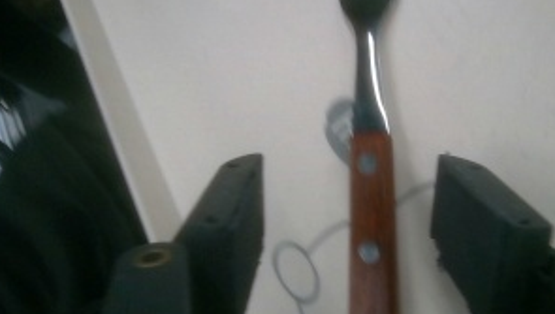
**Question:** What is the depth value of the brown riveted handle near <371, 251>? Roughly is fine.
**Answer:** approx. 11 centimeters

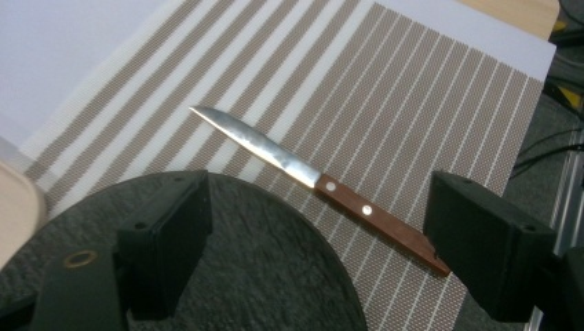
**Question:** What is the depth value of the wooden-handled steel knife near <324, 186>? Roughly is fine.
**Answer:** approx. 20 centimeters

